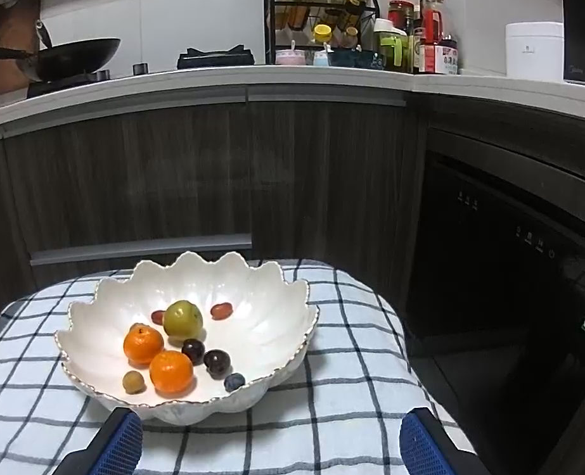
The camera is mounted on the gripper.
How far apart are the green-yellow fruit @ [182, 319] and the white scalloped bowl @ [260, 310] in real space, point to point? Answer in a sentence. Going straight from the green-yellow fruit @ [182, 319] to the white scalloped bowl @ [260, 310] covers 10.2 cm.
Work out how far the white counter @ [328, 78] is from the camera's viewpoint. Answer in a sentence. The distance from the camera to the white counter @ [328, 78] is 78.7 cm.
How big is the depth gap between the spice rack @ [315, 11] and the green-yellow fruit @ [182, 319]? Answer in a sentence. How much farther the spice rack @ [315, 11] is than the green-yellow fruit @ [182, 319] from the camera: 68.7 cm.
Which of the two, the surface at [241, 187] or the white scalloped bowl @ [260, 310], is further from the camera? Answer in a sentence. As for the surface at [241, 187] and the white scalloped bowl @ [260, 310], the farther away is the surface at [241, 187].
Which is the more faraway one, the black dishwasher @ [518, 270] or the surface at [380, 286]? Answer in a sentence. Comparing the surface at [380, 286] and the black dishwasher @ [518, 270], the more distant object is the surface at [380, 286].
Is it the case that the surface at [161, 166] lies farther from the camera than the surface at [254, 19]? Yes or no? no
